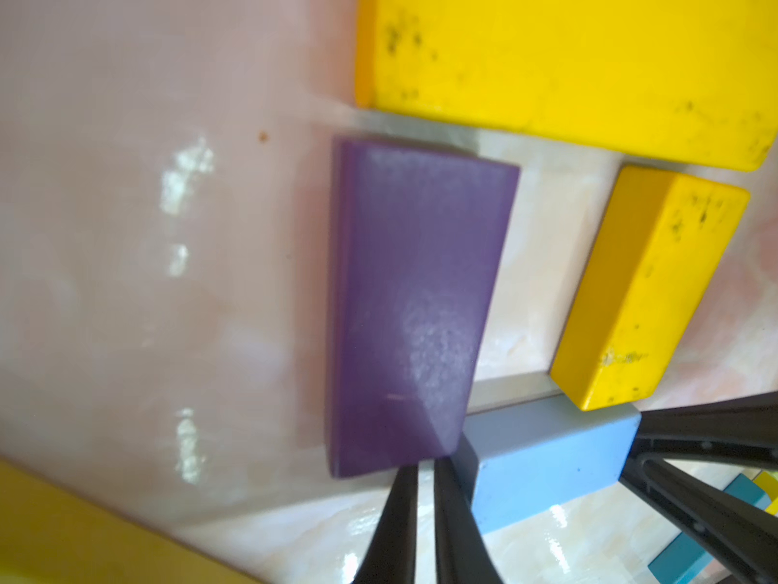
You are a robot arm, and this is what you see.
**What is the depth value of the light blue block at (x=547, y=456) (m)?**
I'd say 0.087 m.

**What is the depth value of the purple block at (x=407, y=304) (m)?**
I'd say 0.055 m.

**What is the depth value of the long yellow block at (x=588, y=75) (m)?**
I'd say 0.050 m.

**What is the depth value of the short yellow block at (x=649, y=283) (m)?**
I'd say 0.077 m.

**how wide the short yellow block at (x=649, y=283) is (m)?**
The short yellow block at (x=649, y=283): about 0.032 m.

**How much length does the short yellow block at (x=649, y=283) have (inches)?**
My estimate is 2.3 in.

